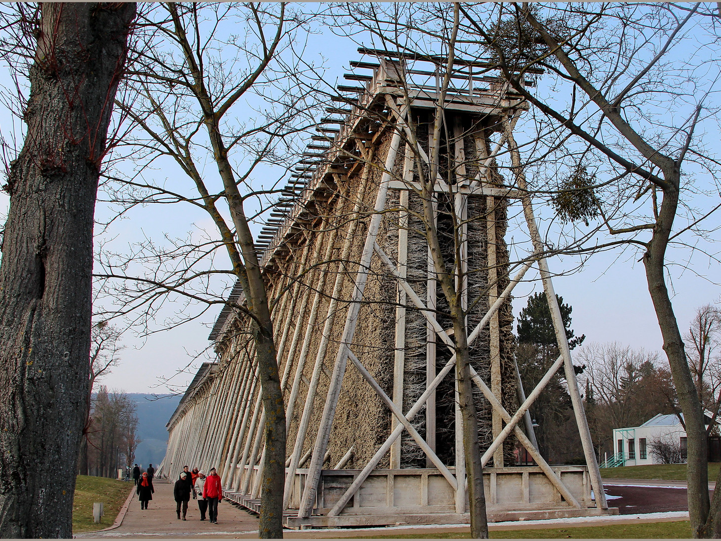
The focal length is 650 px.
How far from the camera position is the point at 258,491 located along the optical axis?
16.2 m

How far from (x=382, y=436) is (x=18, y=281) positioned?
10340mm

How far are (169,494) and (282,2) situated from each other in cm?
2662

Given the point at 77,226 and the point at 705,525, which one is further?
the point at 705,525

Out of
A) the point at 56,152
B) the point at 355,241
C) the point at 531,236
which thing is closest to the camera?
the point at 56,152

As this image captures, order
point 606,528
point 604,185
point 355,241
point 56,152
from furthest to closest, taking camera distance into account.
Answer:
1. point 355,241
2. point 606,528
3. point 604,185
4. point 56,152

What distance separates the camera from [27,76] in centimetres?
468

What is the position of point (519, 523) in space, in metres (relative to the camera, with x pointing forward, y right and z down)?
(11.17, 2.74, 4.35)

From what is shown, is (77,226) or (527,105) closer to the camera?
(77,226)

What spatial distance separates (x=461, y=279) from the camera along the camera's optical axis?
7.80m

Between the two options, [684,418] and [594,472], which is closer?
[684,418]

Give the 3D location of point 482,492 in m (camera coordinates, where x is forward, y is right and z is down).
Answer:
(7.14, 1.35, 2.44)

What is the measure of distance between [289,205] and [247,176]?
188cm

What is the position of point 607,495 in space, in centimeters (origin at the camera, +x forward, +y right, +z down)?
(2025, 766, 698)

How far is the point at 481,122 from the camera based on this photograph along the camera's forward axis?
14.2 metres

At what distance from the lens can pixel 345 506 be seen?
11.2m

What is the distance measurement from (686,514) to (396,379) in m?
6.09

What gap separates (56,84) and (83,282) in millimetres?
1409

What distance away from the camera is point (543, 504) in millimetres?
12013

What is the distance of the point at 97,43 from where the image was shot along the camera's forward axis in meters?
4.66

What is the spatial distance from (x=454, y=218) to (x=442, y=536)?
489 centimetres

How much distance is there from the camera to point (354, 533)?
399 inches

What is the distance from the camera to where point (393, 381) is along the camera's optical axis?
1348 cm
